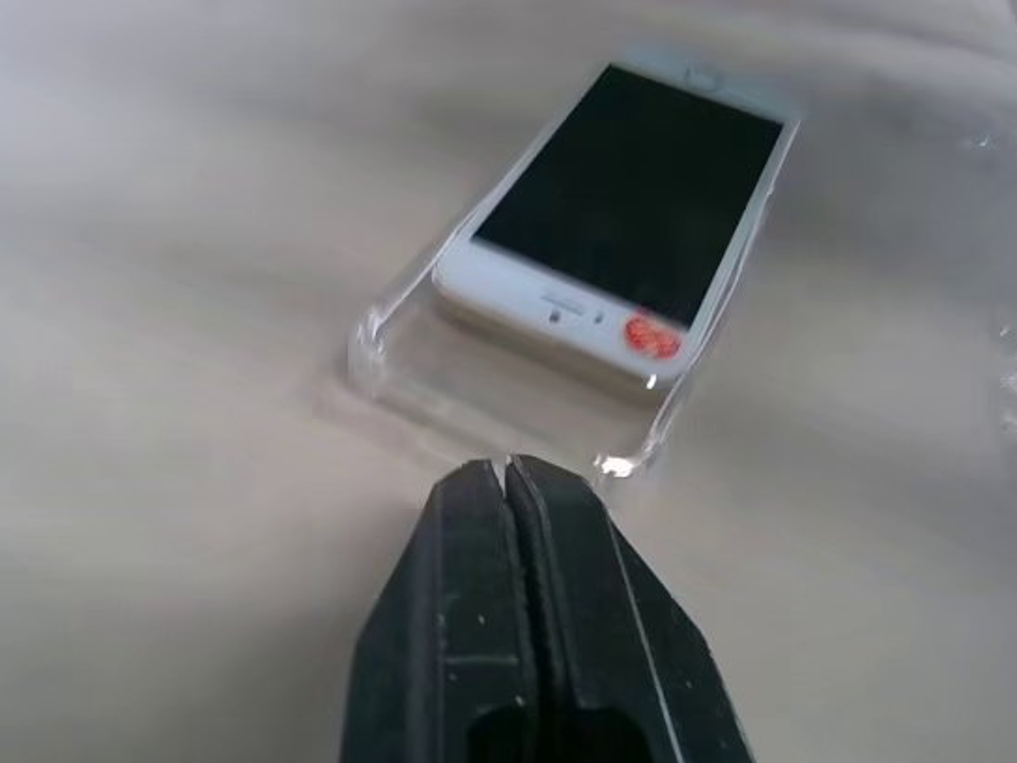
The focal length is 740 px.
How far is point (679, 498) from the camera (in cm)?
12.5
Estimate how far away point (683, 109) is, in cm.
20.1
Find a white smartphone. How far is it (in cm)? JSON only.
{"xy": [608, 244], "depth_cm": 16.0}
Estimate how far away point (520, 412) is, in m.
0.14
